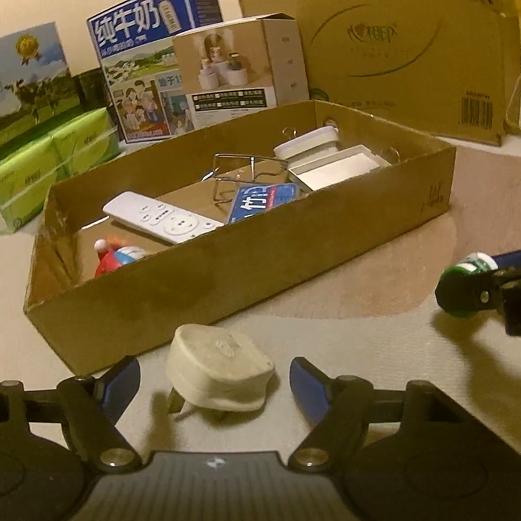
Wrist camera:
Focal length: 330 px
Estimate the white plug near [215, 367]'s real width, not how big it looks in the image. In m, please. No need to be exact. 0.05m
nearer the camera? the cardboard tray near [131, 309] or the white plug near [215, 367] the white plug
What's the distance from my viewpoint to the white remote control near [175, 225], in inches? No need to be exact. 11in
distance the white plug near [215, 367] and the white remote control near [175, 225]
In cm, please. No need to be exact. 17cm
